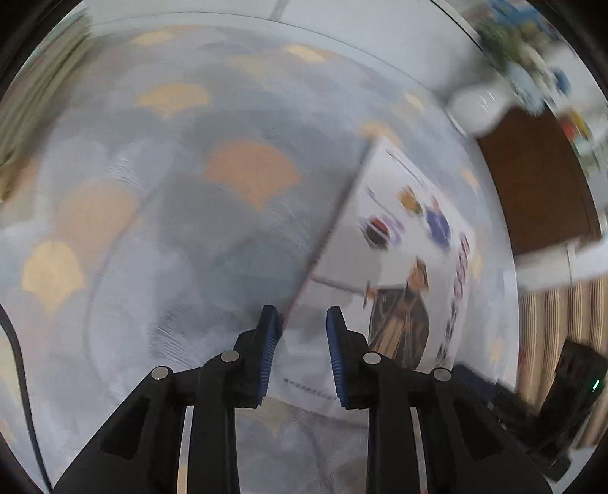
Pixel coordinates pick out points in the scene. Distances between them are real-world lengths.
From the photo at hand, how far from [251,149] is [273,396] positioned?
6.58 inches

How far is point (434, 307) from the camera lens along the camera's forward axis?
0.624 feet

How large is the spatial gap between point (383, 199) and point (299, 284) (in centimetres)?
11.0

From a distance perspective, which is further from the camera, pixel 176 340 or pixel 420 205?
pixel 420 205

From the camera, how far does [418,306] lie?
18.1 centimetres

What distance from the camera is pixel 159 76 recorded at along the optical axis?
0.138 m

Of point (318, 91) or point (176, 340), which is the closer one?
point (176, 340)

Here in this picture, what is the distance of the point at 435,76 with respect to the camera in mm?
317

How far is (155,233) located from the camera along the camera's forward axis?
118mm

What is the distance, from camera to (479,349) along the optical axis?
0.217 m

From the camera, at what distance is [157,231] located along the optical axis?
0.119 m

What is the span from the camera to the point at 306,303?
0.145m

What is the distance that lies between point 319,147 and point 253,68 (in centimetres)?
11.9

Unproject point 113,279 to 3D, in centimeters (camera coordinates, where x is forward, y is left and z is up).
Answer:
(10.2, 10.8, -1.5)

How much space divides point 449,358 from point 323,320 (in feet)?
0.511

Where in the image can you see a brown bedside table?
(532, 182)

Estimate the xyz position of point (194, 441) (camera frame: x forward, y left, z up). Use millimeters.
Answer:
(41, 28, -49)

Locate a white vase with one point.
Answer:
(479, 106)

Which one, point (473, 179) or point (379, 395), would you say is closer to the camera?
point (379, 395)
